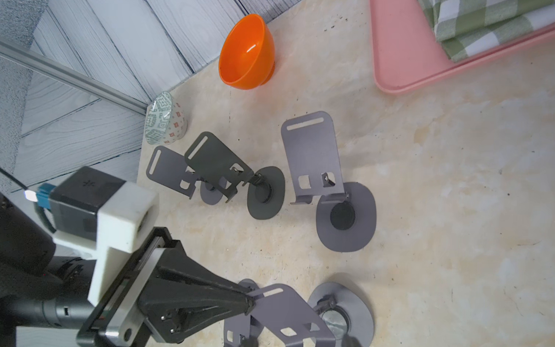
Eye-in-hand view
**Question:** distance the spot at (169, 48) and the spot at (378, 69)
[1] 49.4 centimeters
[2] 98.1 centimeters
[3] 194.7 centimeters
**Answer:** [1] 49.4 centimeters

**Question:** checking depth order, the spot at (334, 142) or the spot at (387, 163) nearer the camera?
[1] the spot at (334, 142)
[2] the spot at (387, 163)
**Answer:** [1] the spot at (334, 142)

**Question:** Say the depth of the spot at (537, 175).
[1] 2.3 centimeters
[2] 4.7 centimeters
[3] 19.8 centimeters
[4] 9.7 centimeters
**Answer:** [3] 19.8 centimeters

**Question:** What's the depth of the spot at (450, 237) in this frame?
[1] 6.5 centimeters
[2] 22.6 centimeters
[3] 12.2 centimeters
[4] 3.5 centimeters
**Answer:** [2] 22.6 centimeters

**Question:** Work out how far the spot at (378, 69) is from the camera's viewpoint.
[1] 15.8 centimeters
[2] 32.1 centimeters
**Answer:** [2] 32.1 centimeters

